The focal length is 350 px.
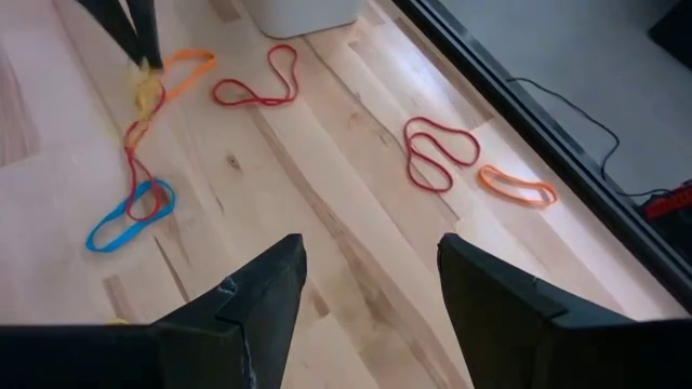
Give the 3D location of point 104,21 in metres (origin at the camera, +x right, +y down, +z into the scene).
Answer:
(-0.141, -0.101, 0.205)

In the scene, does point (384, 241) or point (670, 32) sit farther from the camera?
point (670, 32)

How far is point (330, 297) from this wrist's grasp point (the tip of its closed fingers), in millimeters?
180

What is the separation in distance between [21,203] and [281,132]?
0.701 ft

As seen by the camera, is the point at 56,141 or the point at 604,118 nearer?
the point at 56,141

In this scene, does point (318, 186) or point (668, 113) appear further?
point (668, 113)

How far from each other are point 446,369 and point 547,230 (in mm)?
165

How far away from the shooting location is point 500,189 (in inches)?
13.43

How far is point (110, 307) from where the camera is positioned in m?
0.250

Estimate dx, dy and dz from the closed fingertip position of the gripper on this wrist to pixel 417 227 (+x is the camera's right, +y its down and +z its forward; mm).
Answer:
(56, 13, 204)

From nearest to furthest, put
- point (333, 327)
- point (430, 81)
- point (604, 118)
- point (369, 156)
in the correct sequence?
point (333, 327), point (369, 156), point (430, 81), point (604, 118)

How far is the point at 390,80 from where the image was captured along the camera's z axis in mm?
386

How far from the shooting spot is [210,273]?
27.1 centimetres

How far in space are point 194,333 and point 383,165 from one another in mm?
303

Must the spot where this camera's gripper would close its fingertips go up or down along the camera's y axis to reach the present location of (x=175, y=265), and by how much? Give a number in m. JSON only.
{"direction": "down", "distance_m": 0.038}

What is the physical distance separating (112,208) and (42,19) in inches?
9.15

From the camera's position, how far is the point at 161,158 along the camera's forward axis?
1.004 feet

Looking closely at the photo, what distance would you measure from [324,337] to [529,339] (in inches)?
8.68

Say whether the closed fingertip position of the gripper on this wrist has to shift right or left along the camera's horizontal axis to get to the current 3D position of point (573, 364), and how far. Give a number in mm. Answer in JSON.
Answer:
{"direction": "right", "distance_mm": 25}

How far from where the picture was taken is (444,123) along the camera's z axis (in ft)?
1.214

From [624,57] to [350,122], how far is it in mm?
2221

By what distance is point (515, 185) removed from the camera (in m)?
0.348

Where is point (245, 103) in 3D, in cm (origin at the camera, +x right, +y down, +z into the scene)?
(-9.5, -8.7, 34.4)

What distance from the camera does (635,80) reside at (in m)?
1.788

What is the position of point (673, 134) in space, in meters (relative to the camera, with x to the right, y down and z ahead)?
(1.565, -0.271, 1.651)

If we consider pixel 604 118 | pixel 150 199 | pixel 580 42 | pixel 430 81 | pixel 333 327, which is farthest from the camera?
pixel 580 42

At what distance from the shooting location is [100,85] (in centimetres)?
32.9
